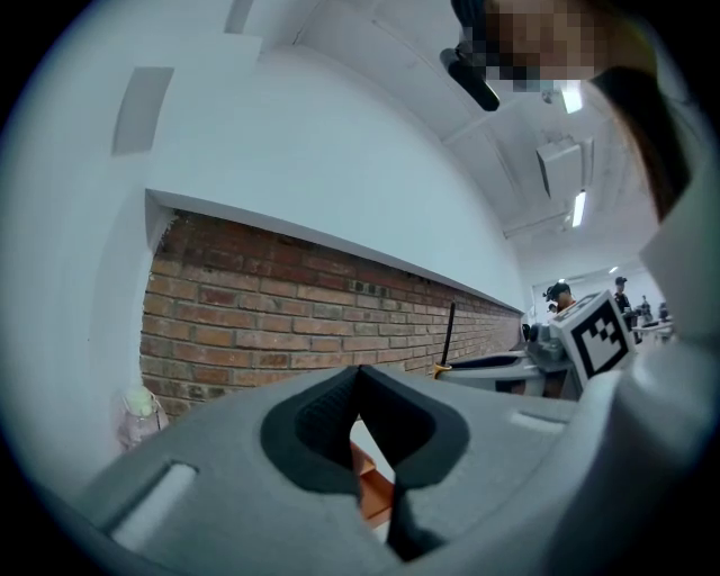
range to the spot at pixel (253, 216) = 405 millimetres
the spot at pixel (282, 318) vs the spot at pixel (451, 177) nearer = the spot at pixel (282, 318)
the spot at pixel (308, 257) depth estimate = 607 millimetres
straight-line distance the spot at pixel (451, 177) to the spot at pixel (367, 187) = 1241 millimetres
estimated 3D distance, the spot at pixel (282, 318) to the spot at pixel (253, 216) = 324 millimetres
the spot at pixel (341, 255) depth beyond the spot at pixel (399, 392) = 614 millimetres
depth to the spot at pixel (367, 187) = 631 millimetres
